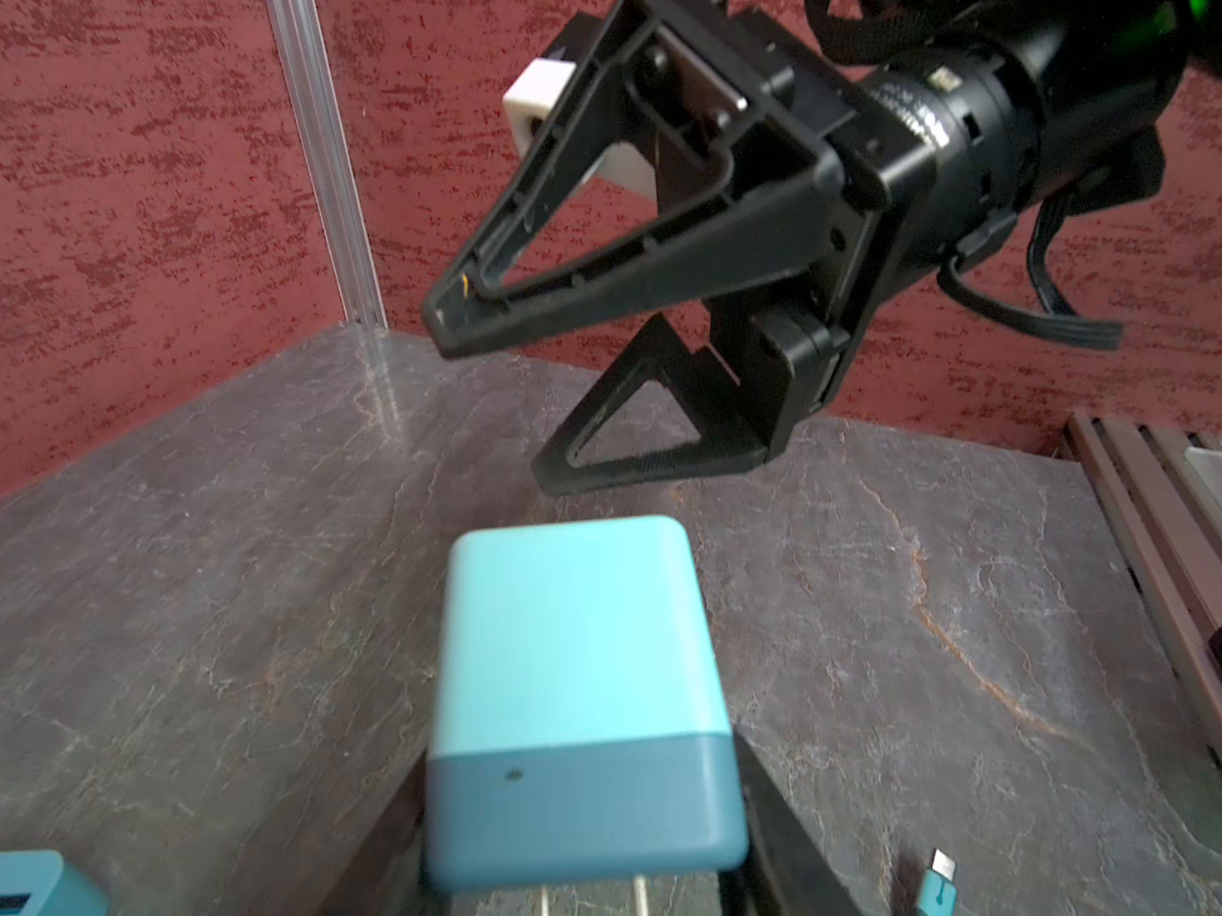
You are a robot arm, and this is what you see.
Tell me if the teal charger block @ <582, 780> would slide into a 9 cm opening without touching the sides.
Yes.
